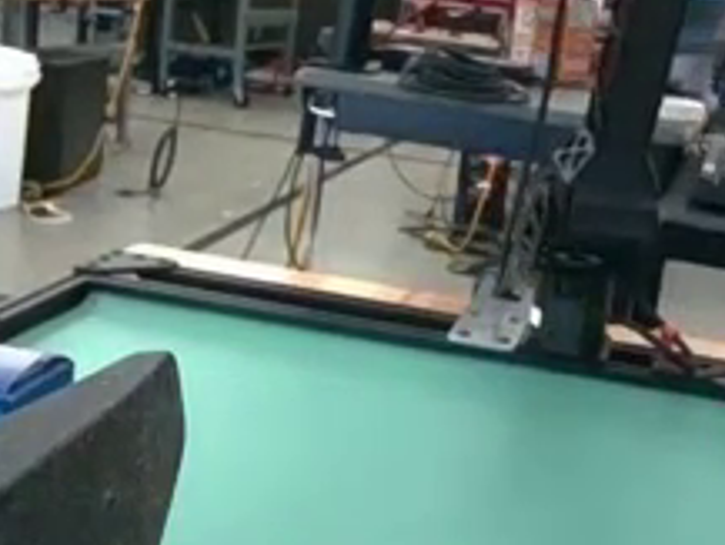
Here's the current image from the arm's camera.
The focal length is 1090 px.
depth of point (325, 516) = 22.3 in.
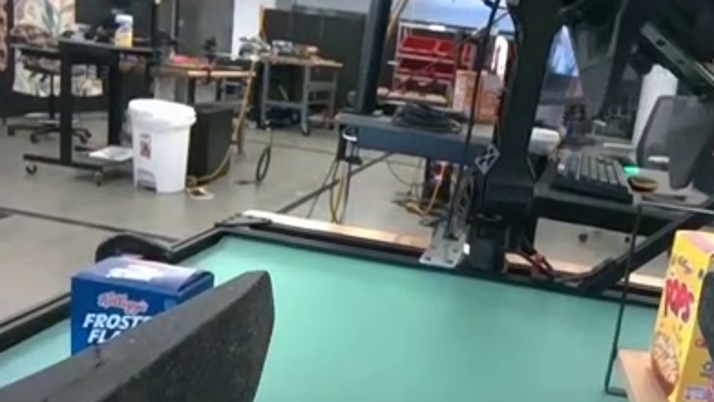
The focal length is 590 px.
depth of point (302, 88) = 254.4 in.
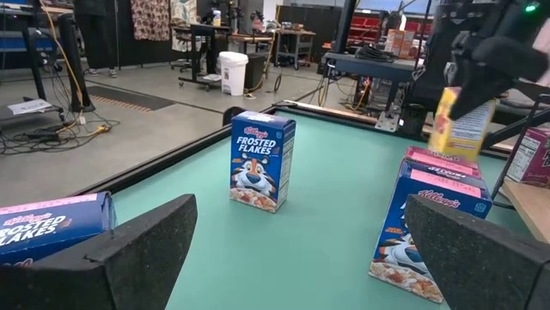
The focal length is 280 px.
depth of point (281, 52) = 242.8 in.
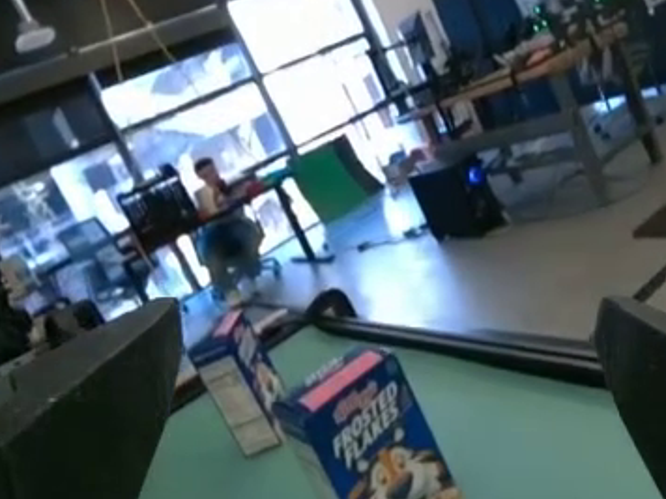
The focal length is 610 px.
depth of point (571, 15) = 131.2 in.
